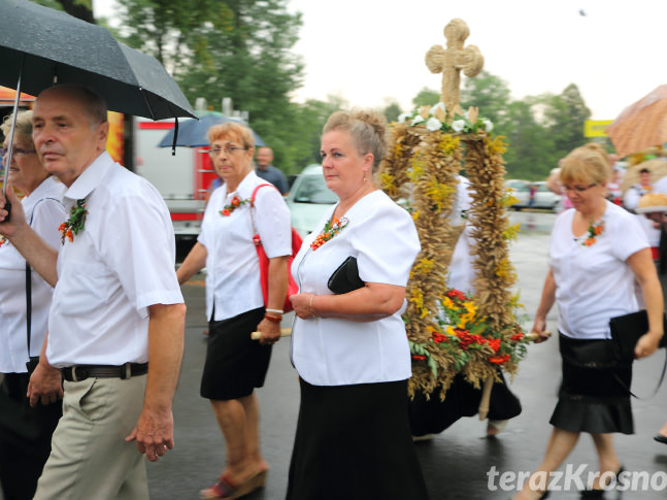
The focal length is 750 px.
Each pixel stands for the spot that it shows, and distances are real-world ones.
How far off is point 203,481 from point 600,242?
2.64m

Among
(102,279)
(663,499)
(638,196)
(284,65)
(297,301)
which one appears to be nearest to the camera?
(102,279)

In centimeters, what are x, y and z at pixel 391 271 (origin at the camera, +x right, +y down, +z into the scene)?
(21, 8, 277)

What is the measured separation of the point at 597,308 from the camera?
158 inches

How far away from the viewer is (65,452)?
7.82 ft

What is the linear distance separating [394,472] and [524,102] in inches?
2986

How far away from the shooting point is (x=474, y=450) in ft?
16.3

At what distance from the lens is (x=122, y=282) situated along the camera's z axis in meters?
2.38

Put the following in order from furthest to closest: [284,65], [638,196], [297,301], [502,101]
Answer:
[502,101] → [284,65] → [638,196] → [297,301]

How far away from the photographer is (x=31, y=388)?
283 centimetres

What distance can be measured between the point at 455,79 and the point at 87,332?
3.41 meters

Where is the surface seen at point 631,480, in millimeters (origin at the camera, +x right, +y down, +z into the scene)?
(1773, 1374, 4442)

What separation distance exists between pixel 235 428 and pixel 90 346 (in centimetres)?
194

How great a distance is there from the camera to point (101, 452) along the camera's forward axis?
241cm

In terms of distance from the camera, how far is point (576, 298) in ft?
13.3

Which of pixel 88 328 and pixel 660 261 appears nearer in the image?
pixel 88 328

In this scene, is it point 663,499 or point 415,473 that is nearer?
point 415,473

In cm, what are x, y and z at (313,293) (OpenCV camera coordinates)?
(-8, 17, 293)

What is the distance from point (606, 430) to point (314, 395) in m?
1.93

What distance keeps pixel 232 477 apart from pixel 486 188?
2.29 metres

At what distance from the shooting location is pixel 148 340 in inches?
93.9

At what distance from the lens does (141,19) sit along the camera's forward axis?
60.5ft

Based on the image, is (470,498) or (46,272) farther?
(470,498)
